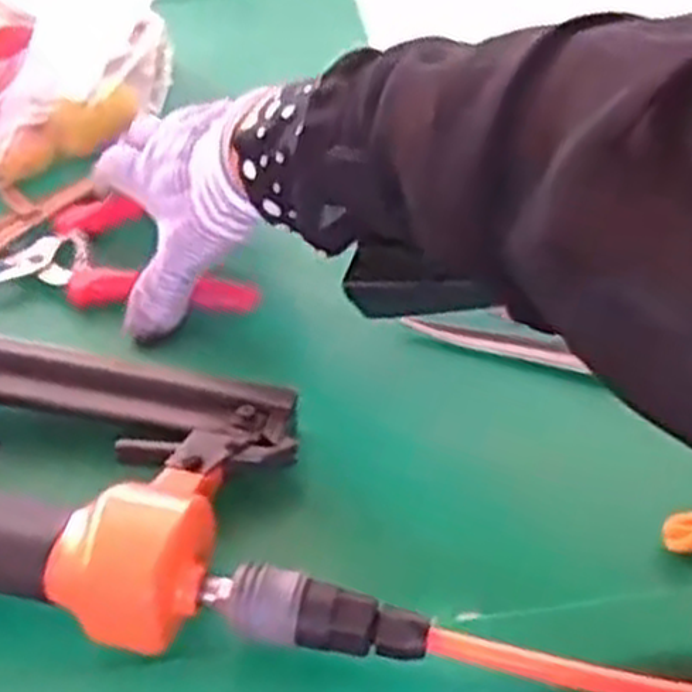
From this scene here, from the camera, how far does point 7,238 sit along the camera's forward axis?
579mm

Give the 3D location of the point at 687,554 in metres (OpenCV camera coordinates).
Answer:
(0.133, 0.082, 0.432)

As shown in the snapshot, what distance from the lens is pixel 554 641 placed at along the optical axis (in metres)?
0.417

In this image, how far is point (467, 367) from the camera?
52.3 cm

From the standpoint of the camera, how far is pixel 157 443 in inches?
17.78

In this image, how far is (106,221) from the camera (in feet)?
1.937

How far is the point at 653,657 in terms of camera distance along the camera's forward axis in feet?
1.358

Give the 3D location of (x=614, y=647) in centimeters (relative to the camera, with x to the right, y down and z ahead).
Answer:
(10.2, 11.6, 41.6)

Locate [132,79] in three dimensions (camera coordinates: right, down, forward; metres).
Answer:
(-0.134, -0.166, 0.675)

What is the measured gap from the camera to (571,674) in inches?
14.92

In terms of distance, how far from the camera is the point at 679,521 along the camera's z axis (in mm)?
430

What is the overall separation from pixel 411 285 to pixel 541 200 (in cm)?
12.3

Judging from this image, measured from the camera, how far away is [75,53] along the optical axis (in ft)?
2.409
